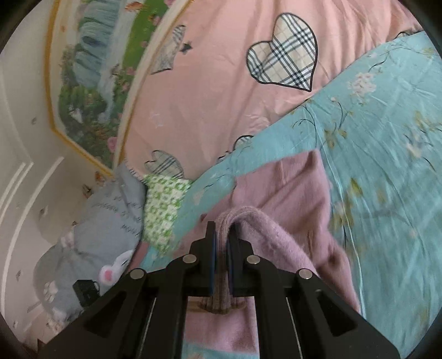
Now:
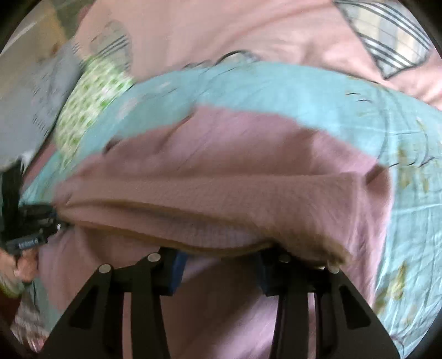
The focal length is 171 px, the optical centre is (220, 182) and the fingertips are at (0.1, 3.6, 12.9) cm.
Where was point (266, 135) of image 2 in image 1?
[267, 176]
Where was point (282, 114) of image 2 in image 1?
[269, 161]
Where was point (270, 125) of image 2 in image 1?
[267, 170]
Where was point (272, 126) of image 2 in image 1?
[267, 169]
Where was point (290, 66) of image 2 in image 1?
[265, 130]
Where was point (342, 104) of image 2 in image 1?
[292, 134]
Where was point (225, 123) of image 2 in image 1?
[250, 180]
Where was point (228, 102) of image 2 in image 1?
[248, 169]
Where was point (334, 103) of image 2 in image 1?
[289, 136]
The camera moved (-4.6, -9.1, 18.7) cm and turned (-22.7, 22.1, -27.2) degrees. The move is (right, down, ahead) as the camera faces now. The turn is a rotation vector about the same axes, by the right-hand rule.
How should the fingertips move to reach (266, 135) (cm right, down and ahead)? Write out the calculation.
In image 1: (267, 176)
Lens distortion: small
With the camera's turn undone = (267, 176) rotated by (22.7, -22.1, 27.2) degrees = (217, 115)
Shift in x = 217 - 266 = -49 px
Pixels from centre = 217 - 220 = -3 px
Depth = (focal length × move right - pixels from centre × move ahead) / shift = (171 × (-4.6) - (-3) × 18.7) / (-49) = (-786.6 - (-56.1)) / (-49) = -730.5 / (-49) = 14.9 cm
Right of the camera ≈ 4.3 cm
Down from the camera ≈ -4.4 cm
Offset = (right, down, depth) - fingertips = (4.3, -4.4, 14.9) - (0.1, 3.6, 12.9) = (4.2, -8.0, 2.0) cm
Between the fingers? no
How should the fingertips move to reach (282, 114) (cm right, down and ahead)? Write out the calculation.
In image 1: (269, 161)
Lens distortion: noticeable, but triangulation still works here
With the camera's turn undone = (269, 161) rotated by (22.7, -22.1, 27.2) degrees = (226, 101)
Shift in x = 226 - 282 = -56 px
Pixels from centre = 226 - 220 = 6 px
Depth = (focal length × move right - pixels from centre × move ahead) / shift = (171 × (-4.6) - 6 × 18.7) / (-56) = (-786.6 - 112.2) / (-56) = -898.8 / (-56) = 16.1 cm
Right of the camera ≈ 6.5 cm
Down from the camera ≈ -7.2 cm
Offset = (right, down, depth) - fingertips = (6.5, -7.2, 16.1) - (0.1, 3.6, 12.9) = (6.4, -10.8, 3.2) cm
Between the fingers? no
